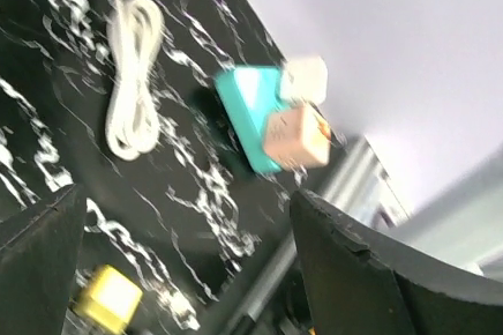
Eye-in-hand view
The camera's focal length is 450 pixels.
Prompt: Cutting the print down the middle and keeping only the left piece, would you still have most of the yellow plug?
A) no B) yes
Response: B)

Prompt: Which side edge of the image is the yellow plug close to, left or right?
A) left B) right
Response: A)

